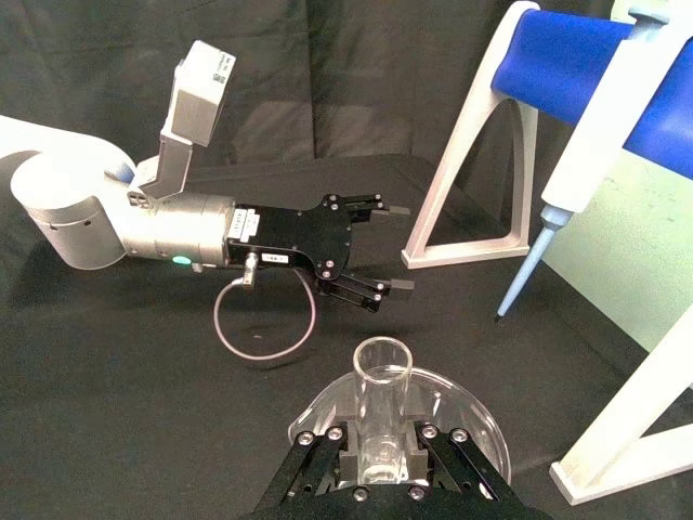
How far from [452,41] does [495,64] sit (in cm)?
35.2

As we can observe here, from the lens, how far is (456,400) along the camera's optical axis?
18.3cm

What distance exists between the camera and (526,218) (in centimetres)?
50.8

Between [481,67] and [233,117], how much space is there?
427 mm

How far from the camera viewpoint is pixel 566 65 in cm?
31.9

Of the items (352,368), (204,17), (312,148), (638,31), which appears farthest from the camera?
(312,148)

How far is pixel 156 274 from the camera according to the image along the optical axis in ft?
1.55

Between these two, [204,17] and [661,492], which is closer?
[661,492]

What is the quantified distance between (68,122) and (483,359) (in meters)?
0.67

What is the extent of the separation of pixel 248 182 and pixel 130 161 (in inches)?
12.85

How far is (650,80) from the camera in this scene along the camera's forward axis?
0.789 feet

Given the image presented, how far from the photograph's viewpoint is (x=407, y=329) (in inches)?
16.57

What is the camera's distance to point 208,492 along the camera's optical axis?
284mm

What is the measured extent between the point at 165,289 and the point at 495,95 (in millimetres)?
387

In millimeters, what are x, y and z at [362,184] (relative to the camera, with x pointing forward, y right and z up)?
(688, 27, 123)

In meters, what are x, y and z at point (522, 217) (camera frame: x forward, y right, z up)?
(0.506, 0.210, 0.052)

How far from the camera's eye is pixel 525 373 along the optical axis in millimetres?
385

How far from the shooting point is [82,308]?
424 millimetres

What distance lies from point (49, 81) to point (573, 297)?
2.462 ft

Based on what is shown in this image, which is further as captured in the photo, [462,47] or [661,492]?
[462,47]

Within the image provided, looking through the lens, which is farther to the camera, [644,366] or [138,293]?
[138,293]

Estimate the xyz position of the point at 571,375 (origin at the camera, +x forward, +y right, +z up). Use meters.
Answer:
(0.383, 0.204, -0.103)

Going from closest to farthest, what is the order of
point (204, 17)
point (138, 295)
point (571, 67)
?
point (571, 67), point (138, 295), point (204, 17)
